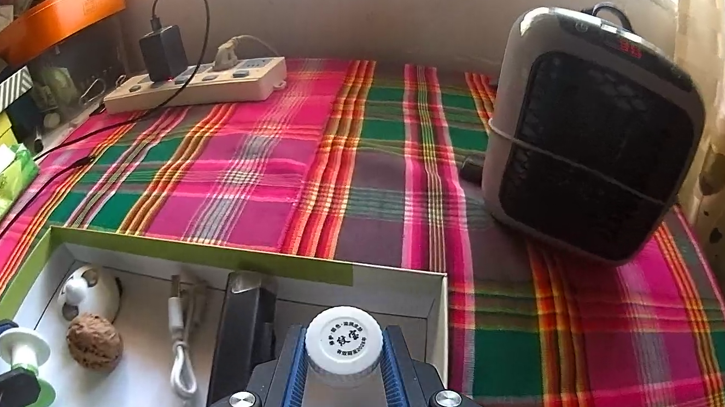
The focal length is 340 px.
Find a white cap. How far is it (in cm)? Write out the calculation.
Location: (344, 339)
Edge pixels: (344, 306), (344, 385)
Size in the image = 385 − 306 = 79 px
Real size ≈ 2.7 cm
Distance from the camera = focal length × real size / size in the image = 340 × 2.7 / 79 = 11.6 cm
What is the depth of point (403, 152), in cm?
24.4
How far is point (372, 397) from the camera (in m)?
0.13
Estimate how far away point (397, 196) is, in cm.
21.1
